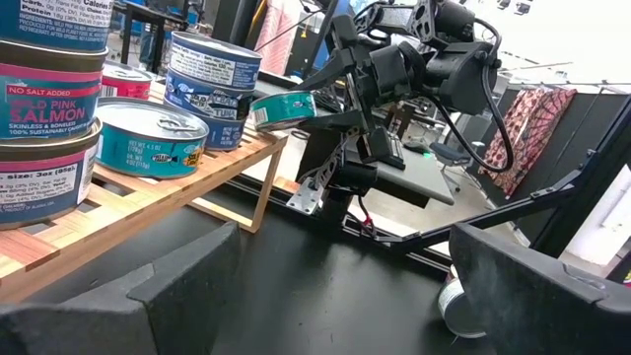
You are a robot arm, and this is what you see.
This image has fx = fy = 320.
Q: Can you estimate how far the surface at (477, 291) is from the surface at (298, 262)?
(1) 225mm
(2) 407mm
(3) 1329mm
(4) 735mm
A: 2
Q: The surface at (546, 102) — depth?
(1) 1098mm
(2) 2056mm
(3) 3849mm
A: 3
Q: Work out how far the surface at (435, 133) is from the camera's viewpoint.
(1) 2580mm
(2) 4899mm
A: 2
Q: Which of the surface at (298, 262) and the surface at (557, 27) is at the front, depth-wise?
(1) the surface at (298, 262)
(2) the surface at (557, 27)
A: 1
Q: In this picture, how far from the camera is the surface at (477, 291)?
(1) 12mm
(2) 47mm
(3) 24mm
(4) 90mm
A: 4
